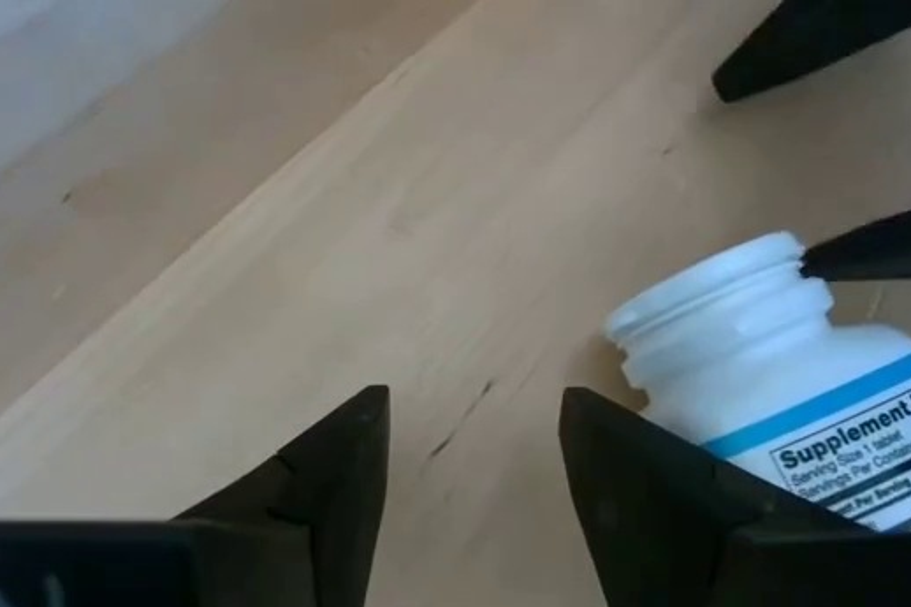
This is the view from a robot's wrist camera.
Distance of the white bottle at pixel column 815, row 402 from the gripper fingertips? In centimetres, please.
~5.7 cm.
